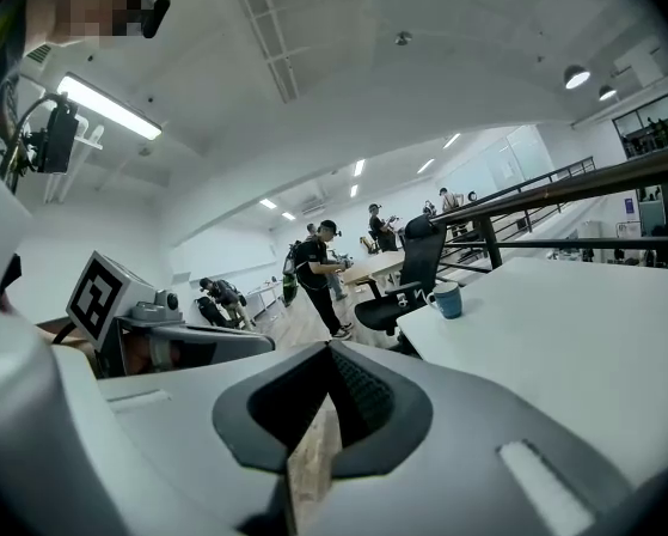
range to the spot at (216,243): 13 ft
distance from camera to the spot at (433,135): 7 ft
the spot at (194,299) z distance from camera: 9 ft
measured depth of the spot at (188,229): 8 ft
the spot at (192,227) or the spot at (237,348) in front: the spot at (237,348)
